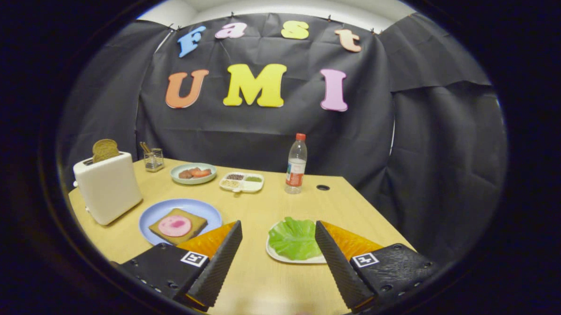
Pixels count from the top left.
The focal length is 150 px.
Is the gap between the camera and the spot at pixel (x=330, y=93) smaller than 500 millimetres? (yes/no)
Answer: No.
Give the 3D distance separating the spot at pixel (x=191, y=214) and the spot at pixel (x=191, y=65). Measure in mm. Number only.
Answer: 1056
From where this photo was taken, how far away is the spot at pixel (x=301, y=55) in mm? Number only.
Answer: 722
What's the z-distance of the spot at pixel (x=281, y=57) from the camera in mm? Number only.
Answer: 726
